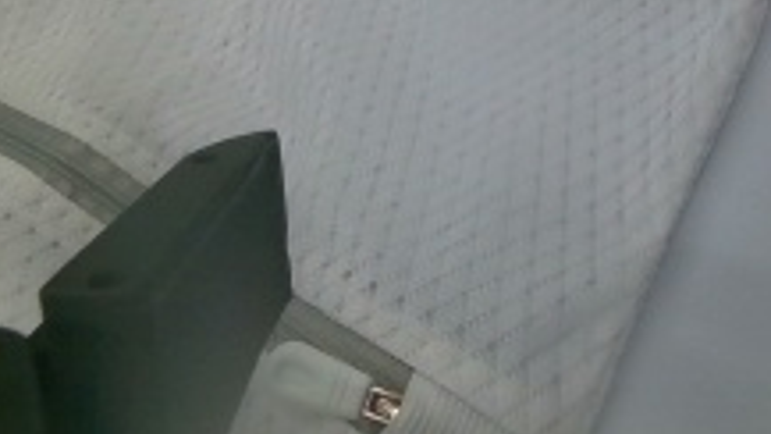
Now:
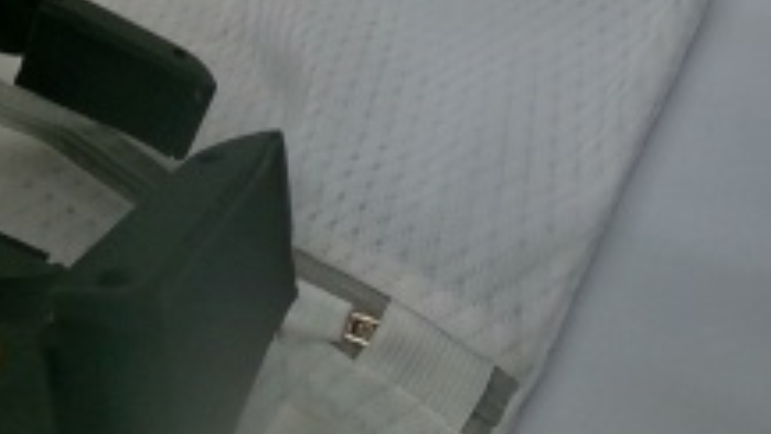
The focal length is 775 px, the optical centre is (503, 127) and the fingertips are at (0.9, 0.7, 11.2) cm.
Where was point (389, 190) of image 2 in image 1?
[410, 235]
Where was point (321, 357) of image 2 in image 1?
out of view
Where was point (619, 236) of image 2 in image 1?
[670, 294]
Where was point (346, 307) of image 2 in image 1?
[364, 380]
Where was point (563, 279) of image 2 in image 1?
[606, 343]
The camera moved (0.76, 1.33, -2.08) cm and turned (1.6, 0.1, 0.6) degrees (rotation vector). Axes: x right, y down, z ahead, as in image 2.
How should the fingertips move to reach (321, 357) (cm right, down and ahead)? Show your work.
In image 1: out of view, so can't triangulate
Depth ≈ 17.3 cm
Right of the camera = (x − centre x) × depth / focal length = (321 − 503) × 17.3 / 775 = -4.1 cm
Down from the camera = (y − centre y) × depth / focal length = (357 − 127) × 17.3 / 775 = 5.1 cm
Offset = (right, down, depth) − fingertips = (-4.1, 5.1, 17.3) − (0.9, 0.7, 11.2) = (-5.0, 4.4, 6.1) cm
Between the fingers? no
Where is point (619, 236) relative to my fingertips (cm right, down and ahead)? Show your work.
In image 1: (670, 294)
Lens distortion: small
With the camera's turn undone = (670, 294) rotated by (-1.6, -0.1, -0.6) degrees = (672, 315)
Disparity in y = 315 − 236 = 79 px
Pixels from centre = 315 − 127 = 188 px
Depth = (focal length × move down − pixels from centre × move ahead) / disparity = (775 × 1.33 − 188 × (-2.08)) / 79 = (1030.75 − (-391.04)) / 79 = 1421.79 / 79 = 18.0 cm
Right of the camera = (x − centre x) × depth / focal length = (619 − 503) × 18.0 / 775 = 2.7 cm
Down from the camera = (y − centre y) × depth / focal length = (236 − 127) × 18.0 / 775 = 2.5 cm
Offset = (right, down, depth) − fingertips = (2.7, 2.5, 18.0) − (0.9, 0.7, 11.2) = (1.8, 1.8, 6.8) cm
Between the fingers? no
